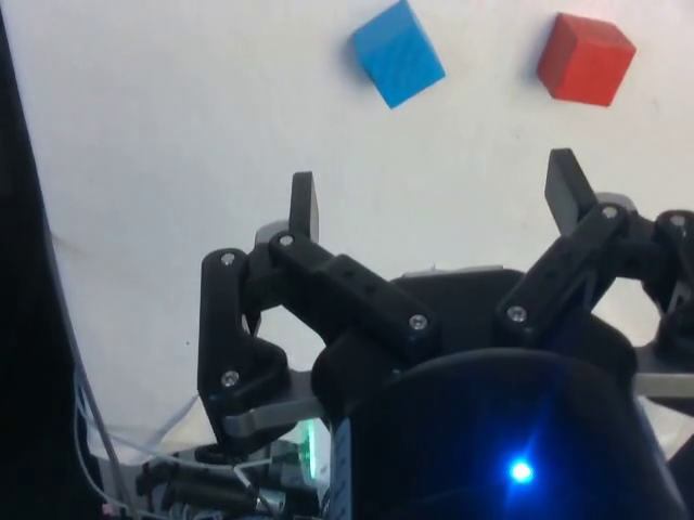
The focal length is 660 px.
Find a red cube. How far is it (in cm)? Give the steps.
Pixel: (586, 61)
Opposite edges: (545, 46), (623, 77)
Apparent size = √((623 − 545)² + (77 − 46)²) = 84 px
True size ≈ 6.7 cm
Distance from the camera = focal length × true size ÷ apparent size = 660 × 6.7 ÷ 84 = 52.6 cm
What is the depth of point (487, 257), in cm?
68.9
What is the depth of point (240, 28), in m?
0.517
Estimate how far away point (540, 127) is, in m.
0.591
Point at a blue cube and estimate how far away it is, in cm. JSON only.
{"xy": [398, 53], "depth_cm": 48.4}
